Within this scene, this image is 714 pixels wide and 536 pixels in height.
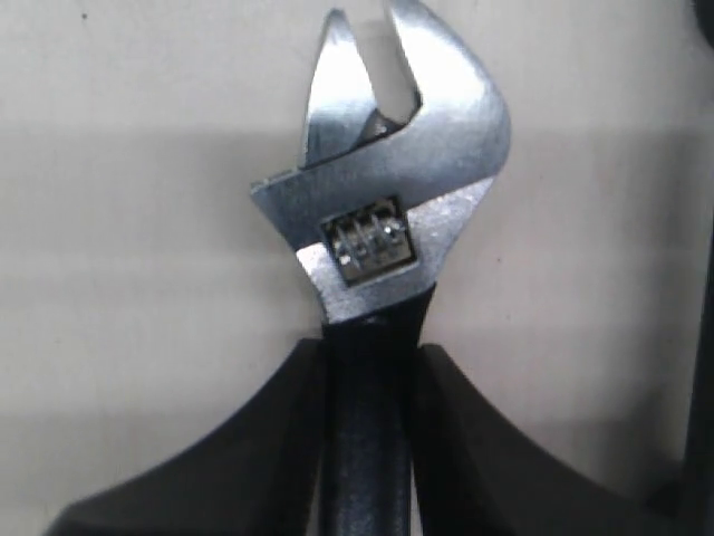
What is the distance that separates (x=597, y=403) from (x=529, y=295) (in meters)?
0.035

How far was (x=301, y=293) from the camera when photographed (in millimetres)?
131

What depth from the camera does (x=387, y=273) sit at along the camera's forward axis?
0.110 m

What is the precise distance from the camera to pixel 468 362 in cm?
13.7

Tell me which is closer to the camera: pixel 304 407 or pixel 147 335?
pixel 304 407

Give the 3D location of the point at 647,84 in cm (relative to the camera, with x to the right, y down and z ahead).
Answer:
(6.4, -3.6, 12.3)

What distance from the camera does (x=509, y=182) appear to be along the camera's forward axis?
0.126 meters

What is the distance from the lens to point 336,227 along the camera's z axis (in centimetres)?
10.7

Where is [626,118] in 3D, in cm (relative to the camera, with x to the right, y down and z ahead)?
(6.1, -2.9, 12.5)

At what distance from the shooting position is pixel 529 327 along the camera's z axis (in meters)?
0.135

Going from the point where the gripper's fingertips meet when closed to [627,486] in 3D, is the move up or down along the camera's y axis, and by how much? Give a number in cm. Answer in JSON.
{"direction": "down", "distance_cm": 2.9}

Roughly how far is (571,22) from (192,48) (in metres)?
0.081

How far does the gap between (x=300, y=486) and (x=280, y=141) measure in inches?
3.08

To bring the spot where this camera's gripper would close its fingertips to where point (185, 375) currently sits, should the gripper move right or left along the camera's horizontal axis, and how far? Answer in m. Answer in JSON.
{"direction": "left", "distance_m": 0.043}

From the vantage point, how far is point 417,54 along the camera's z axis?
10.5cm

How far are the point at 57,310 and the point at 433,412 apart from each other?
92 mm

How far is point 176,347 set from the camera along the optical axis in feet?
0.435

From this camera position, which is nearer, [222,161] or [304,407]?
[304,407]

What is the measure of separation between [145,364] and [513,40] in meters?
0.112

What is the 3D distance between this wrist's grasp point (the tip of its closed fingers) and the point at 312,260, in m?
0.035

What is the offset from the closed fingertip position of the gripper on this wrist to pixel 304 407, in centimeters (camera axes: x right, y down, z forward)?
(-1.0, -0.8, -3.3)

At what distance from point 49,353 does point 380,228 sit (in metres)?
0.086

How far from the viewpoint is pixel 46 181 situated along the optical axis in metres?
0.121

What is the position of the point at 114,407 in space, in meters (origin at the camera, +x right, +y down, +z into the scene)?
(-0.059, 0.039, 0.135)

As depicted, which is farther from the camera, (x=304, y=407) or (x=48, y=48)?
(x=48, y=48)
